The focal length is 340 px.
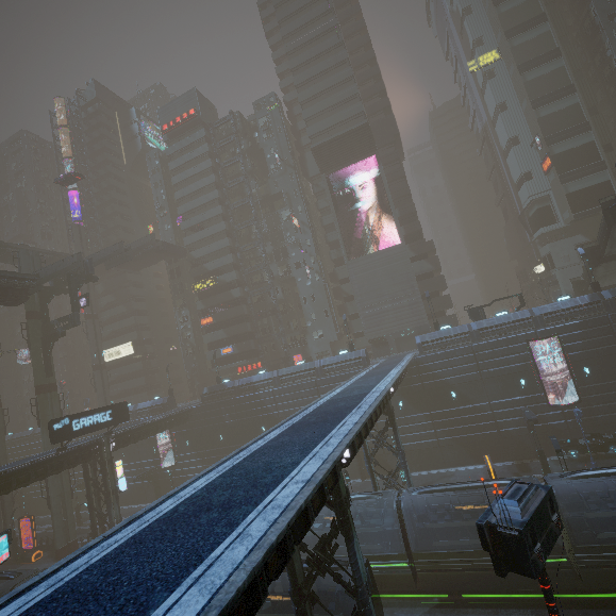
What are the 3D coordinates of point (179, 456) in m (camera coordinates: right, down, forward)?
(-17.95, 20.77, 48.20)

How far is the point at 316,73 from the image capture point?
170ft

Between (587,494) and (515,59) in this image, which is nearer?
(587,494)

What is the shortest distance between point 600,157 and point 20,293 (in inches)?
2905

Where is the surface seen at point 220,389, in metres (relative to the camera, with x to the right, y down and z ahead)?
(-11.87, 11.15, 46.86)

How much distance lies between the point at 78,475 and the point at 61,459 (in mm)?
30225

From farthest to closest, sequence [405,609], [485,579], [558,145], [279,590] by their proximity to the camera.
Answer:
[558,145] → [279,590] → [405,609] → [485,579]

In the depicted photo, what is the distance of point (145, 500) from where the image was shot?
50348 millimetres

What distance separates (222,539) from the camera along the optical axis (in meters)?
6.37

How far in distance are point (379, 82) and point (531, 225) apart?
112ft

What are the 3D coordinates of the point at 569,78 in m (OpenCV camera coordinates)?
(37.24, -32.70, 47.27)

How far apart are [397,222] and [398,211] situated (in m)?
4.03

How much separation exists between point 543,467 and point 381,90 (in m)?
55.6

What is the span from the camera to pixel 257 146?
2375 inches

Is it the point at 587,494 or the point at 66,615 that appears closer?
the point at 66,615

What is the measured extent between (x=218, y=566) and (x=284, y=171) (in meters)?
59.5

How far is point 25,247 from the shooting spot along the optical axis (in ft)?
181

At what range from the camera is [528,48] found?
49361mm

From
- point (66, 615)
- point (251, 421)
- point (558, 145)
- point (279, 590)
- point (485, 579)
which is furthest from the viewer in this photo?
point (558, 145)

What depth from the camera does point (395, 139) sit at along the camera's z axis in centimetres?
5470

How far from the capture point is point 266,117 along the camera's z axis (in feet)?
197

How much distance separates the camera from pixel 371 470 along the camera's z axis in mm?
25443
